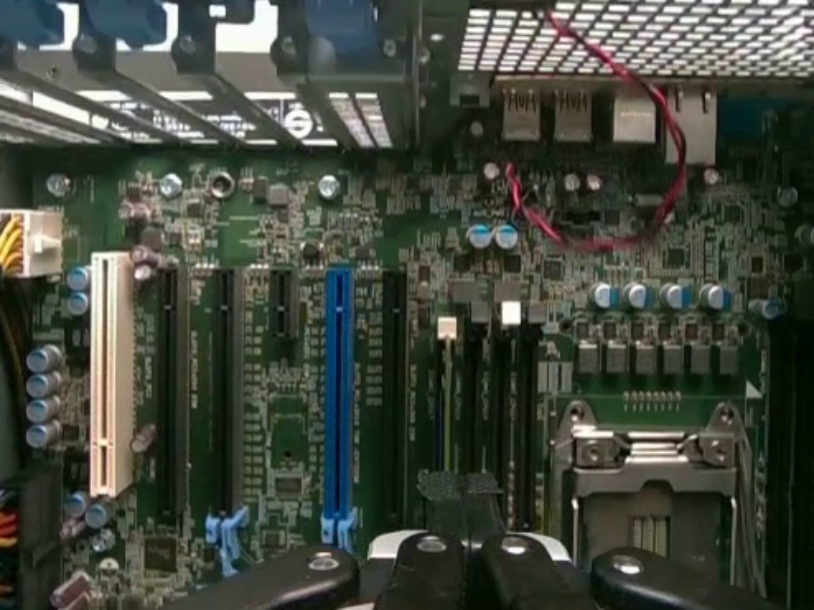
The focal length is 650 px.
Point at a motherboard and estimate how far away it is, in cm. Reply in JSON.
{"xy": [346, 328], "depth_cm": 23.3}
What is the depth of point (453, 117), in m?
0.238
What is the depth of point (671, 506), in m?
0.240
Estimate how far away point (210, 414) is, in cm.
24.1
